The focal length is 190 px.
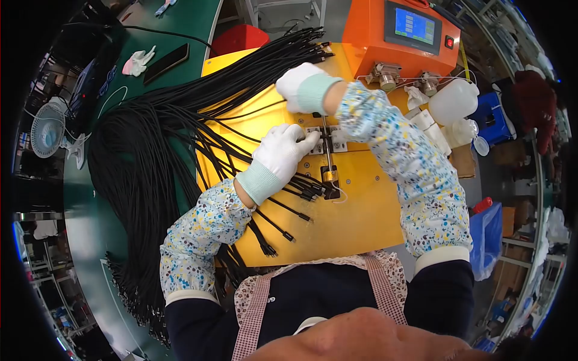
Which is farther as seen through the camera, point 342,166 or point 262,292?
point 342,166

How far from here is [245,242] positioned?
0.316m

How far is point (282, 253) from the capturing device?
0.319 meters

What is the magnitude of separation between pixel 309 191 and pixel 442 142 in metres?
0.294

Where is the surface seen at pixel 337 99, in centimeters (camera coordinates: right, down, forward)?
(5.3, -10.7, 21.0)

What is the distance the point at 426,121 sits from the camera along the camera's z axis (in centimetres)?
27.9

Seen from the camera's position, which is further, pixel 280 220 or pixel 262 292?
pixel 280 220

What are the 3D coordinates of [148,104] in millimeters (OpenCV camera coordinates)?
(-357, -196, 311)

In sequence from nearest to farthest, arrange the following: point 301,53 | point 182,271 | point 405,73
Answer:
1. point 182,271
2. point 405,73
3. point 301,53

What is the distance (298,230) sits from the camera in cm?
32.3

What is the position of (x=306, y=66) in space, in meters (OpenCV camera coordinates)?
(0.018, -0.182, 0.243)

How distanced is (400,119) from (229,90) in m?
0.315

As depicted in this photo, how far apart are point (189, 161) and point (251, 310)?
0.292m

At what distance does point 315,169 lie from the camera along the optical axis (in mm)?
328

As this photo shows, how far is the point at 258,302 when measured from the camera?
22.0 cm

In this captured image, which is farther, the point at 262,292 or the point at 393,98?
the point at 393,98

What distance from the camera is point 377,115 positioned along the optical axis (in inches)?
7.54

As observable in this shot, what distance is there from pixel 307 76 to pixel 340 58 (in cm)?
19.6

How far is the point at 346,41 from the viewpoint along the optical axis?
336 millimetres

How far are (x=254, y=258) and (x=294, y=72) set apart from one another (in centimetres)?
32.3

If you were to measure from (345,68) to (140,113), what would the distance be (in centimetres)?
50.4

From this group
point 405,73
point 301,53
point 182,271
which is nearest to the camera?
point 182,271

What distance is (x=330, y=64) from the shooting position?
1.124 ft
